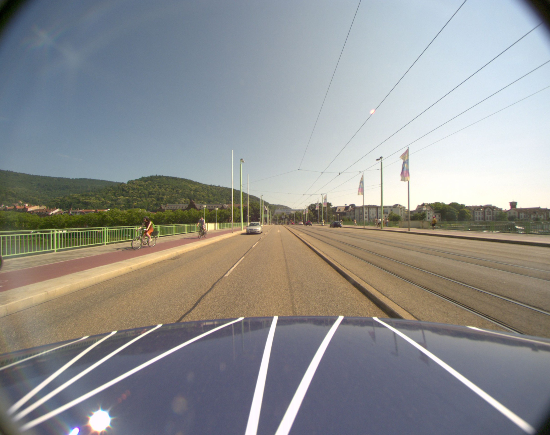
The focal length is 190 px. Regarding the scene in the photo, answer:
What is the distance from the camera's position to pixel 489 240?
13.5 m

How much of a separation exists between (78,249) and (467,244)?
22610 millimetres

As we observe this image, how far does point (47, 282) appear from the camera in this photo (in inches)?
198

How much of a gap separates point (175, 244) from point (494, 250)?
1832 centimetres

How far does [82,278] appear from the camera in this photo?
17.5 feet

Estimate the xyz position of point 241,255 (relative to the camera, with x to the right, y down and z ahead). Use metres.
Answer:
(-1.67, 1.74, 9.43)

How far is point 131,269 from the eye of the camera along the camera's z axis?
21.2 feet

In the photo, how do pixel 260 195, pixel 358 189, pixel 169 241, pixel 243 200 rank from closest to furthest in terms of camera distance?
pixel 169 241, pixel 243 200, pixel 358 189, pixel 260 195

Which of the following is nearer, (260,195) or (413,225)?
(413,225)

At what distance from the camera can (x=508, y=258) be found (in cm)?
794

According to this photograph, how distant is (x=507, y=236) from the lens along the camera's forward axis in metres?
15.4

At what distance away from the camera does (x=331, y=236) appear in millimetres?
17498

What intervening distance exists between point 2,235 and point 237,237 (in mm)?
14213

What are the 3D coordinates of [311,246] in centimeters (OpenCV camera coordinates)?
(207, 153, 1125)

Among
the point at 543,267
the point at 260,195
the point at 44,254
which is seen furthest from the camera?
the point at 260,195

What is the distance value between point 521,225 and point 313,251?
19549 millimetres

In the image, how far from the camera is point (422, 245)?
11.2m

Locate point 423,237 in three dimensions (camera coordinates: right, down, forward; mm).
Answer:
(13212, 1613, 17361)

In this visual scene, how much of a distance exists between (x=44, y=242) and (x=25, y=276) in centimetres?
393

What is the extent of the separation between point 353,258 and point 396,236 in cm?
1387

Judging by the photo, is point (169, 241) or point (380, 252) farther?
point (169, 241)

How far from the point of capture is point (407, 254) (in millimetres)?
8502
